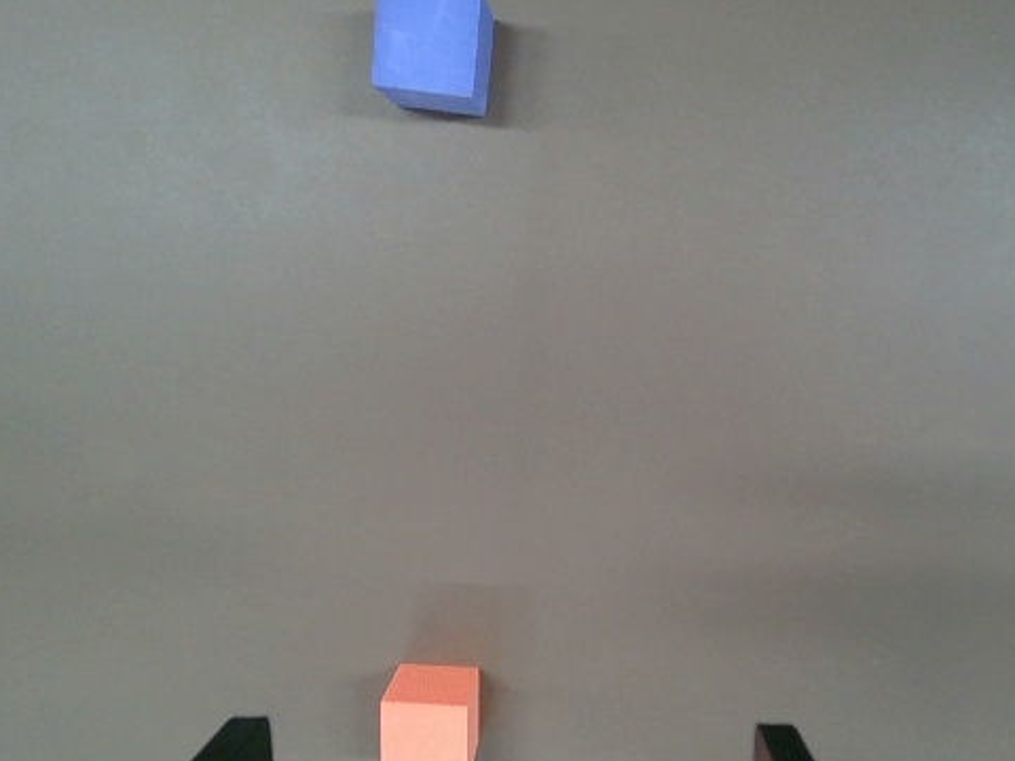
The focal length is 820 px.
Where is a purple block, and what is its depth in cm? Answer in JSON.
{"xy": [432, 45], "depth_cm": 47.0}
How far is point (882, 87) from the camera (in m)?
0.53
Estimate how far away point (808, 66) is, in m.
0.53
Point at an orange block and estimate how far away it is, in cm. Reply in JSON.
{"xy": [430, 724], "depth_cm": 56.3}
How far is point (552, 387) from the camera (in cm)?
57.1
